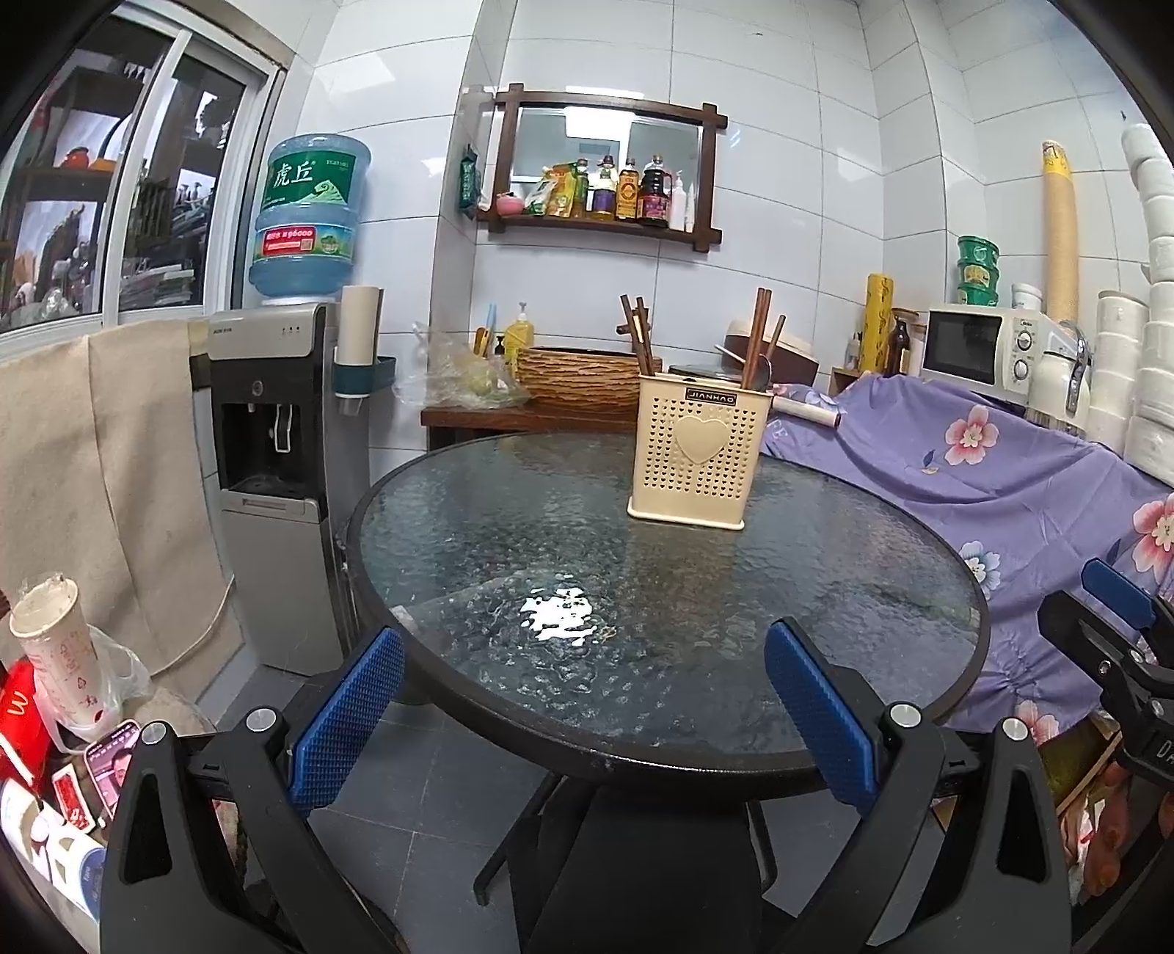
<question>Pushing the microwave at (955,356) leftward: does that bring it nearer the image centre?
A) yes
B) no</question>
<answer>A</answer>
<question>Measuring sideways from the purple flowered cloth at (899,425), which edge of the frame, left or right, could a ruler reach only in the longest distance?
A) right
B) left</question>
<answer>B</answer>
